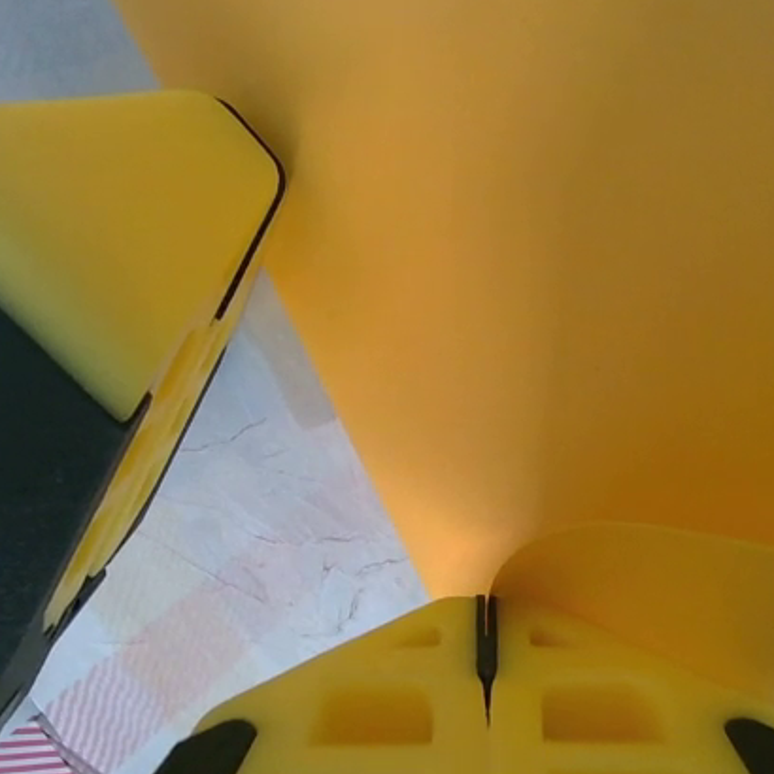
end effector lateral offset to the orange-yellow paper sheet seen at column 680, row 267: 2 cm to the right
